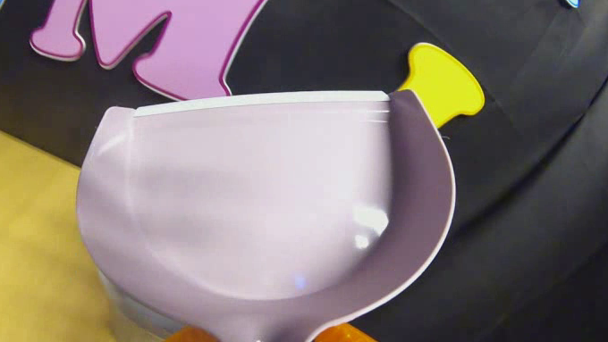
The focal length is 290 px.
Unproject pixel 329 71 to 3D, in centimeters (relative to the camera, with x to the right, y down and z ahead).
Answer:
(3.5, -14.2, 34.2)

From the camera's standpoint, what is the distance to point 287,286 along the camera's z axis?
0.136 m

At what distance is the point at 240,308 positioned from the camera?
0.396 ft

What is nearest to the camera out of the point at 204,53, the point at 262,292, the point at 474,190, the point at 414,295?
the point at 262,292

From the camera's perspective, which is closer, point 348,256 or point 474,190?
point 348,256

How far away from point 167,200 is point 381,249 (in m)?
0.125

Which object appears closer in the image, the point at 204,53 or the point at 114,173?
the point at 114,173

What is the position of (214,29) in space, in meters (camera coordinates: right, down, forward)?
(-0.102, -0.197, 0.296)

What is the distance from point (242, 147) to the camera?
16.8cm

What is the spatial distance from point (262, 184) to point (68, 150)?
1.798ft

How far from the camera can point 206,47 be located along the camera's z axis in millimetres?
314

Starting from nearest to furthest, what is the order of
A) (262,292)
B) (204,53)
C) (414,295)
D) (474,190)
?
1. (262,292)
2. (204,53)
3. (474,190)
4. (414,295)

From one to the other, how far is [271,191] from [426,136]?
9.9 centimetres

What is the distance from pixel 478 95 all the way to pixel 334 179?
1.117 ft

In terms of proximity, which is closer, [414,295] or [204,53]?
[204,53]

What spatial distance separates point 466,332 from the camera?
1.911 ft

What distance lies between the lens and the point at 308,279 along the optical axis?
13.8 centimetres

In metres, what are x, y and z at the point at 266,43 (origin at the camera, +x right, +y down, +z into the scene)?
(-0.040, -0.176, 0.314)

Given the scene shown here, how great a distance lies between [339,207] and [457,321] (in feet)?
2.437

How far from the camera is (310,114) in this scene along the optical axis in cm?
17.6

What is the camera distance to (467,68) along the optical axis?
0.330 metres

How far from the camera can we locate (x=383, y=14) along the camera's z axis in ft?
0.936

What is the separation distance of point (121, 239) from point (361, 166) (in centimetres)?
14.3
